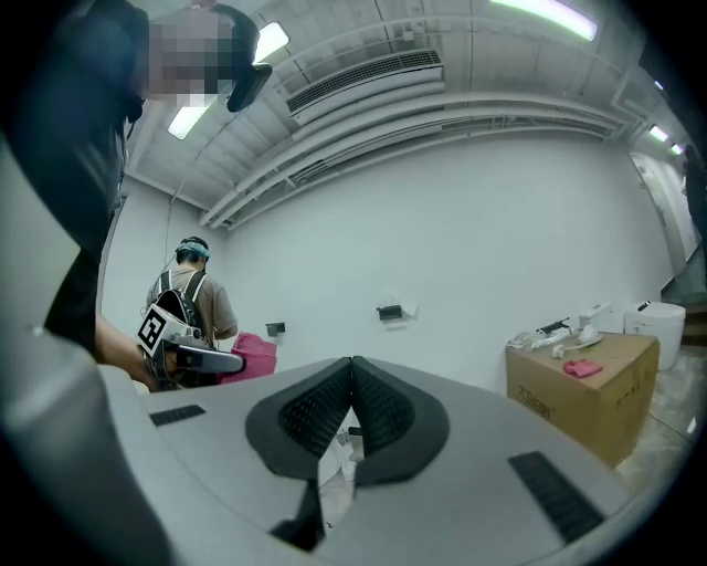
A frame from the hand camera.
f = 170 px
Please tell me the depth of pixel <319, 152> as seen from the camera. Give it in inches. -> I'd say 50.8 in.
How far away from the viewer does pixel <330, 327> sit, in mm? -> 1373 mm from the camera.
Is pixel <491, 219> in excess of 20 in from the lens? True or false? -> True
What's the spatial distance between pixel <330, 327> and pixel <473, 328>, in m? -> Roughly 1.087 m.
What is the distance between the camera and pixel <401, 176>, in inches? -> Around 52.7 in.
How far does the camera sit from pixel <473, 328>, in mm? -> Maybe 992 mm.
